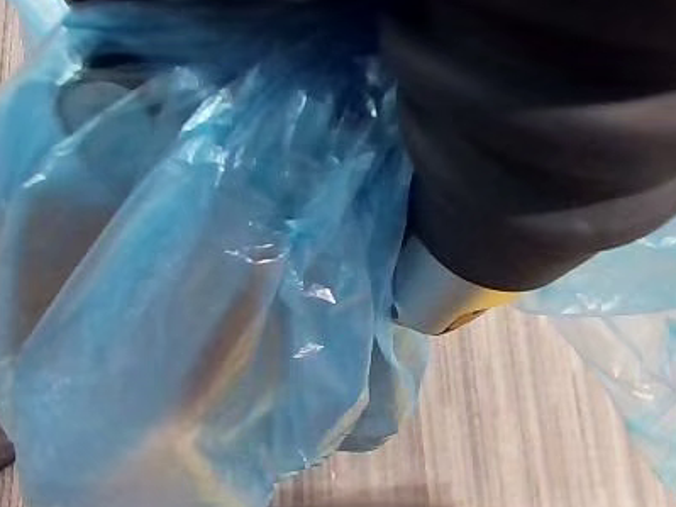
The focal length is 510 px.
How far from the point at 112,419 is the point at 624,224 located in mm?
84

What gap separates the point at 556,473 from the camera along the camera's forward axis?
0.879 metres

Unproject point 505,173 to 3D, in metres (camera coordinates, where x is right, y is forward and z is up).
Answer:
(0.021, 0.062, 0.010)

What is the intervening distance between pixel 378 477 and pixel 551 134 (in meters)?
0.734

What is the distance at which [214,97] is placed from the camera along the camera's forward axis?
0.074 m

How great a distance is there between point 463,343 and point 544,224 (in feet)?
2.635

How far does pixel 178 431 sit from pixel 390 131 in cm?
6.1

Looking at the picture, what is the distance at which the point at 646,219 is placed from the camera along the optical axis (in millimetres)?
67

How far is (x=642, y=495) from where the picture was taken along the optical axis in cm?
97.4

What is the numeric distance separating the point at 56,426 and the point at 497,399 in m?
0.846

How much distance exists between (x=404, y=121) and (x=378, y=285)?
0.026 meters

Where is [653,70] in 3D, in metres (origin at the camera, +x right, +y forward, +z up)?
(0.030, 0.047, 0.017)

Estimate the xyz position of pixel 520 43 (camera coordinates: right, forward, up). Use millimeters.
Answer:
(18, 49, 21)

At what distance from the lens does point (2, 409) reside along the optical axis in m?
0.098

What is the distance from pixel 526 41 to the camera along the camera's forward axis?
0.161ft

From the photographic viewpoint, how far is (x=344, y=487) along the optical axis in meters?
0.687

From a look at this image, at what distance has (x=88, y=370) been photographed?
0.085 meters

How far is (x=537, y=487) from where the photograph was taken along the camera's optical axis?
850 millimetres
